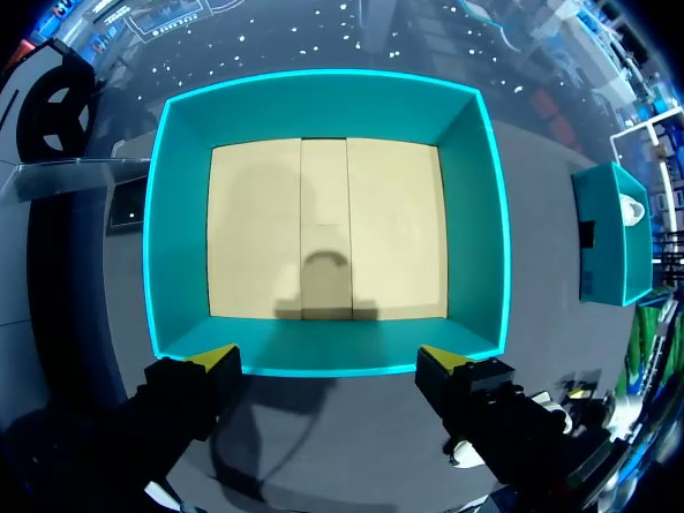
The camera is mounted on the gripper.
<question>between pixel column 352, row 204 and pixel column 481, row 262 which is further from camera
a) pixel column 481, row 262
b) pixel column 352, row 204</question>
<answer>b</answer>
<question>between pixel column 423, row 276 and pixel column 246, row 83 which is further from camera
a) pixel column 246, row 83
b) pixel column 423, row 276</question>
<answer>b</answer>
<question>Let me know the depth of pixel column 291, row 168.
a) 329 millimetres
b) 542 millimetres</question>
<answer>a</answer>
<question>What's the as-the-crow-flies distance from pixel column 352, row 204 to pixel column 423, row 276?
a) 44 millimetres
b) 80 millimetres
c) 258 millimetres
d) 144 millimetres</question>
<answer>d</answer>
